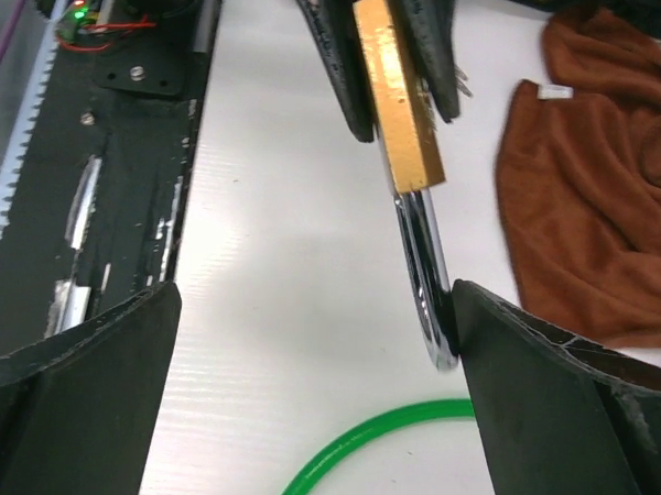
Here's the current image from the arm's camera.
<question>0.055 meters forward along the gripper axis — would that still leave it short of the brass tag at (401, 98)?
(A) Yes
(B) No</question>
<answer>B</answer>
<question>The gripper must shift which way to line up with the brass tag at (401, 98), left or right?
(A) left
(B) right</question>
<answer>B</answer>
